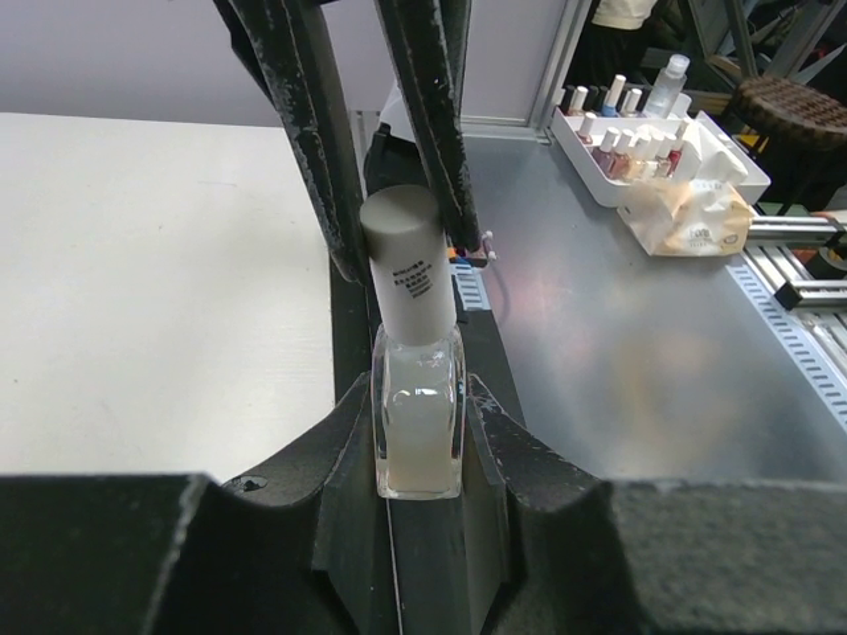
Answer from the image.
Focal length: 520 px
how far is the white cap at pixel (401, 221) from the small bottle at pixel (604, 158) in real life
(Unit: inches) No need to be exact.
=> 28 inches
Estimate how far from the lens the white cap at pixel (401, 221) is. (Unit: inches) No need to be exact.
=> 4 inches
